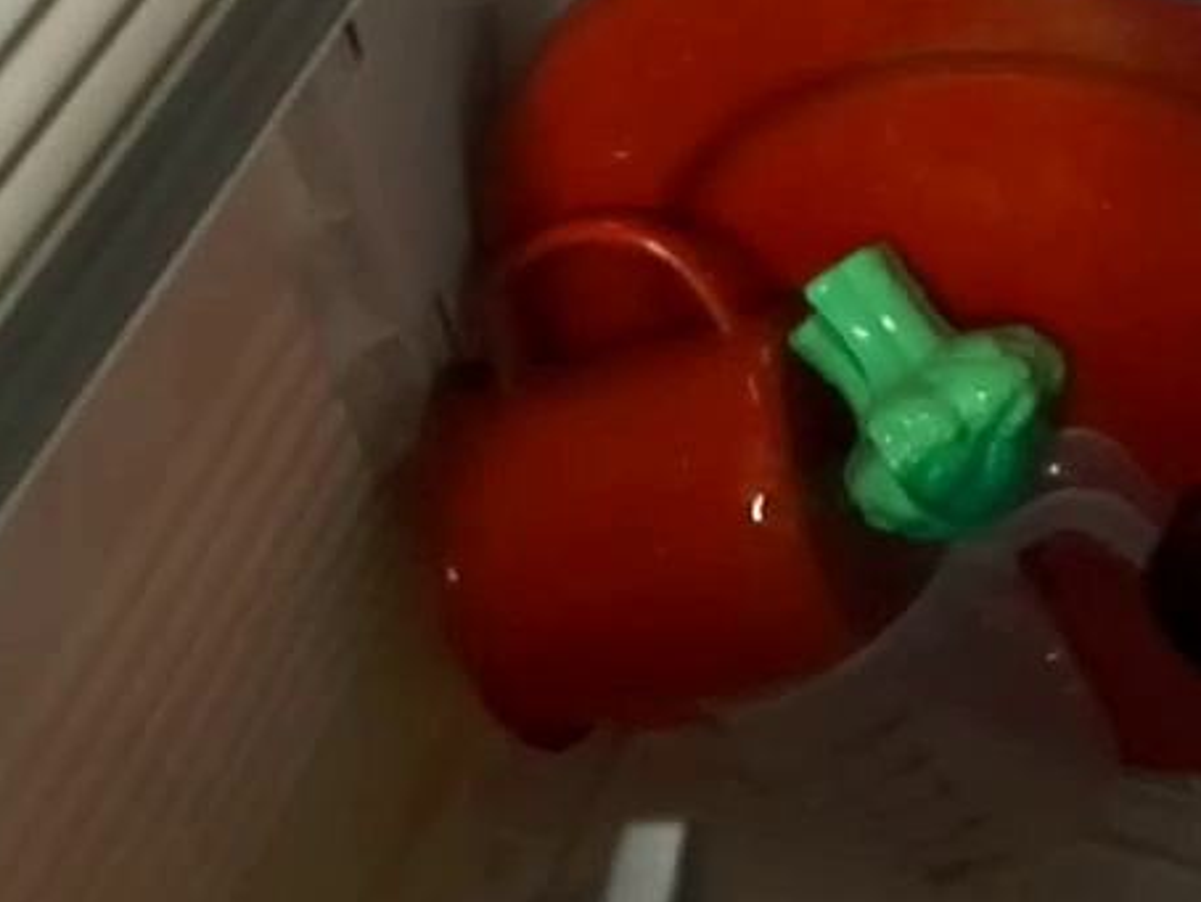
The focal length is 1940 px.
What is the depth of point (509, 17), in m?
0.371
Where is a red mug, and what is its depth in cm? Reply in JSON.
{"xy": [670, 572], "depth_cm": 40.1}
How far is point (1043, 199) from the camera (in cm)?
37.9
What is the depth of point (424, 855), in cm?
45.2
